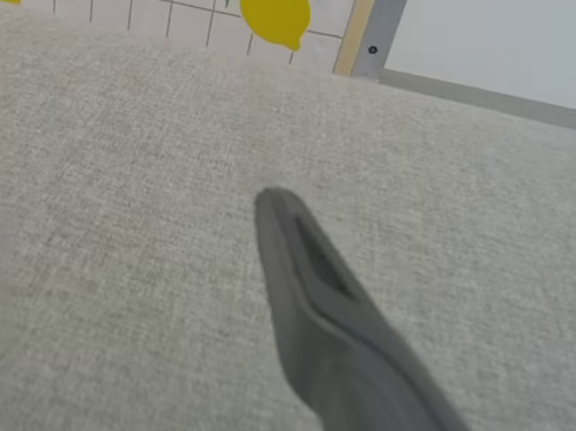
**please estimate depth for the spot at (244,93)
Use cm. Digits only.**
24.0

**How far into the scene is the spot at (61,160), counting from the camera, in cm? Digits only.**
17.6

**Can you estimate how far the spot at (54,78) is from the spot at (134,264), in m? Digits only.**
0.094

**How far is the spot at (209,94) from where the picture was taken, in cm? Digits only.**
23.2

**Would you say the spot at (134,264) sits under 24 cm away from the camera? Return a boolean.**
true

